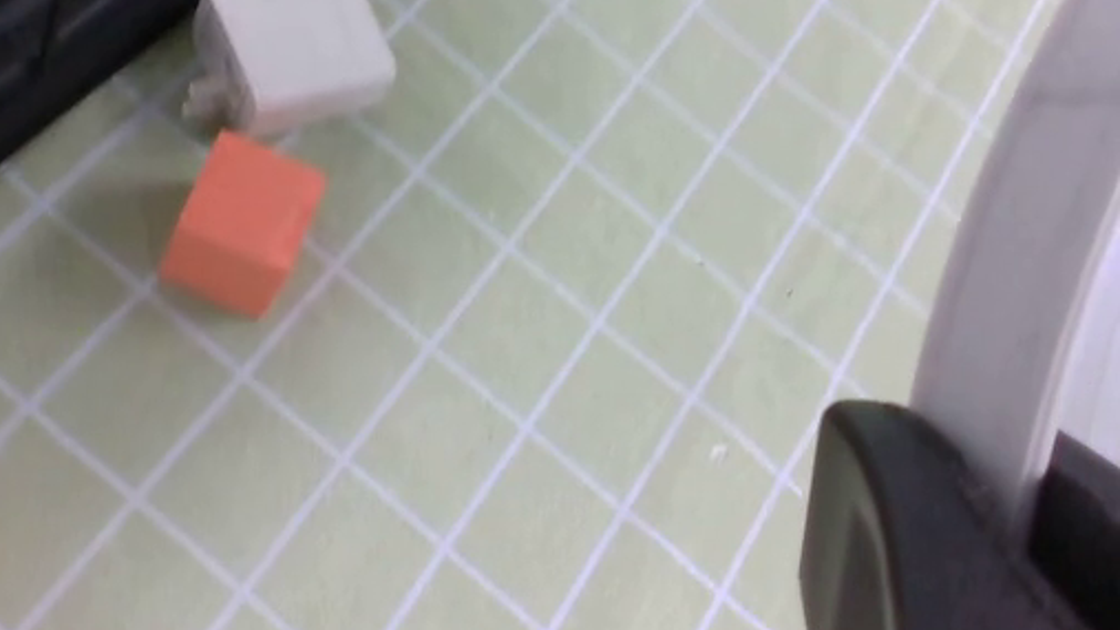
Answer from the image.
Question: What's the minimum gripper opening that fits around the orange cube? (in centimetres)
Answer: 3.6

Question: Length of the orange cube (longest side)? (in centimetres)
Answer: 5.1

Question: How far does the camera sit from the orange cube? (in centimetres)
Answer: 39.2

